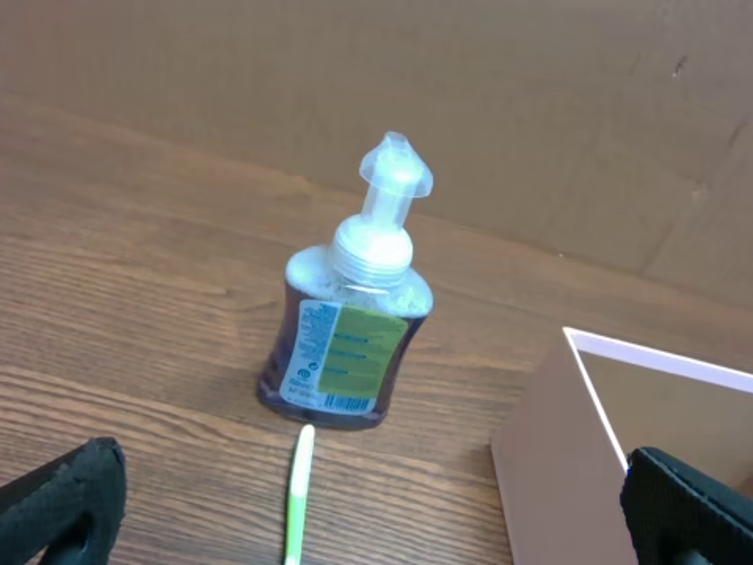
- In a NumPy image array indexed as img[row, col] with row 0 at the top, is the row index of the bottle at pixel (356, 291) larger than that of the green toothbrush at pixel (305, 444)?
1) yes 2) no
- 2) no
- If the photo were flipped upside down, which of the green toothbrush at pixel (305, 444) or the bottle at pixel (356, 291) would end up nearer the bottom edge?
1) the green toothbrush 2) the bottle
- 2) the bottle
